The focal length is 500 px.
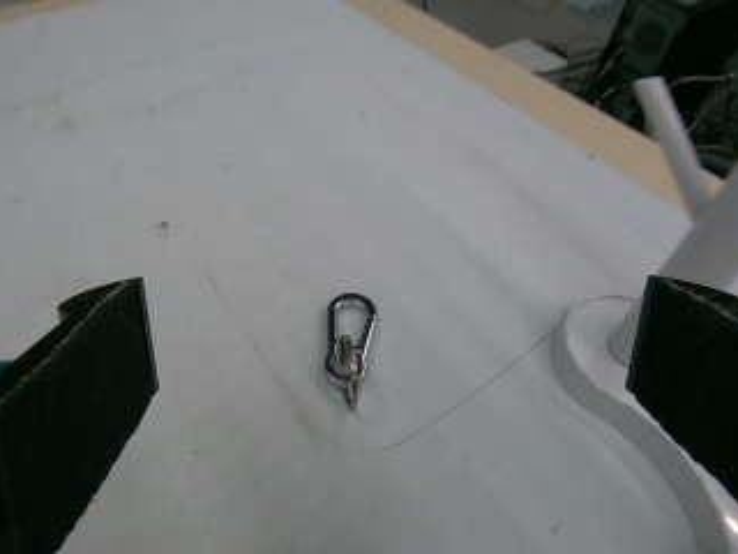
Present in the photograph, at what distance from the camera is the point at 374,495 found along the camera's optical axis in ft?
0.595

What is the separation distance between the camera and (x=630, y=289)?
246 mm

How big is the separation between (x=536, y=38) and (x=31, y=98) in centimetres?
198.4

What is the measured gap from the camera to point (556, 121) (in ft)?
1.125

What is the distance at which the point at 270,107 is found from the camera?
1.110ft

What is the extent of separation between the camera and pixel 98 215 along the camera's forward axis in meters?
0.264

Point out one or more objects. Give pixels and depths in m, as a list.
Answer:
- clip [351,345]: 0.218 m

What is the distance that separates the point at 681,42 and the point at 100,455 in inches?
64.30

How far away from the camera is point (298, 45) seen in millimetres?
394

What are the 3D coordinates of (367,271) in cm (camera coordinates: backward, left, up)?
(-24.9, 0.1, 0.3)

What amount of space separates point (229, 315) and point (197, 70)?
0.751 feet

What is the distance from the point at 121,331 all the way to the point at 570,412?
182 millimetres

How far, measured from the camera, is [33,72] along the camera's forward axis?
354 millimetres

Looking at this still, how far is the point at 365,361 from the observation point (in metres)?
0.215

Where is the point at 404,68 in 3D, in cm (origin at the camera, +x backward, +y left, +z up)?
(-37.7, -2.6, 15.6)

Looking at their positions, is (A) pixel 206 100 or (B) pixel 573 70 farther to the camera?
(B) pixel 573 70

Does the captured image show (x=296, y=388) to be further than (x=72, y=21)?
No
